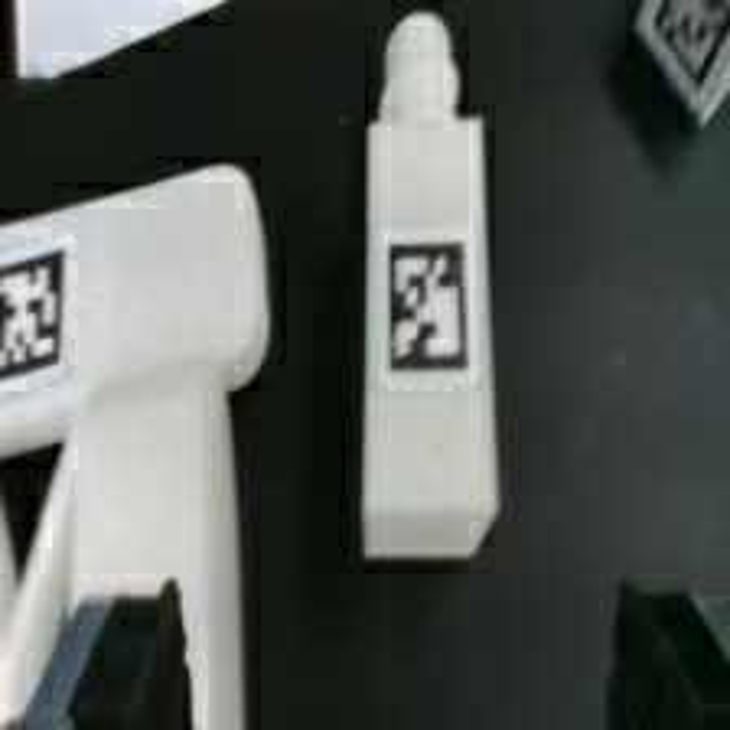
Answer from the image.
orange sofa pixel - no orange sofa in this image
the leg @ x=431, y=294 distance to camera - 13 cm
